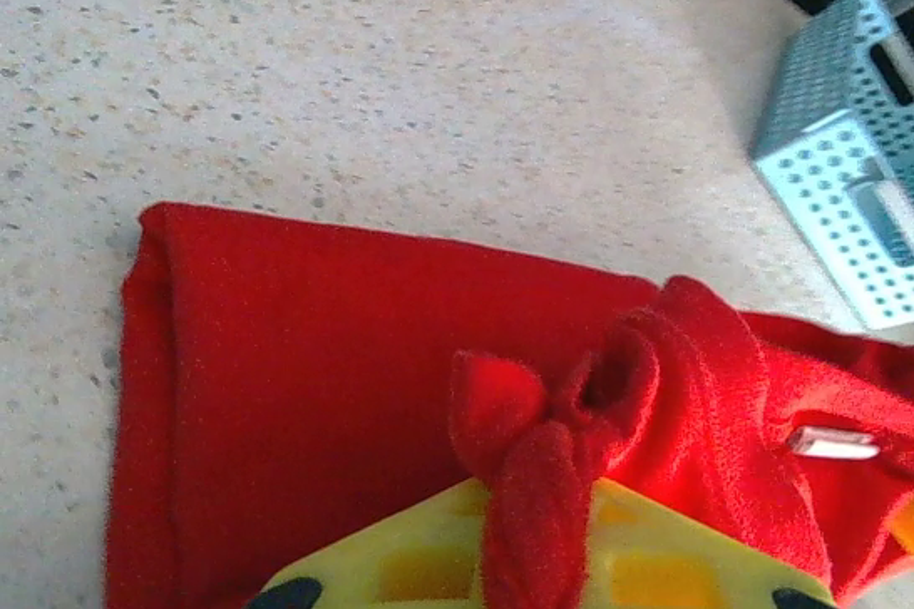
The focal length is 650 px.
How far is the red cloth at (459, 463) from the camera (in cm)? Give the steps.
Actual size ≈ 22.4 cm
Edges: (117, 440), (908, 494)
Size in pixels = √((908 − 117)² + (494 − 440)²) = 793 px
Distance = focal length × actual size ÷ size in pixels = 650 × 22.4 ÷ 793 = 18.4 cm
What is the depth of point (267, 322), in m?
0.193
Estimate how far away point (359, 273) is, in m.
0.217
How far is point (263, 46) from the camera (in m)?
0.239
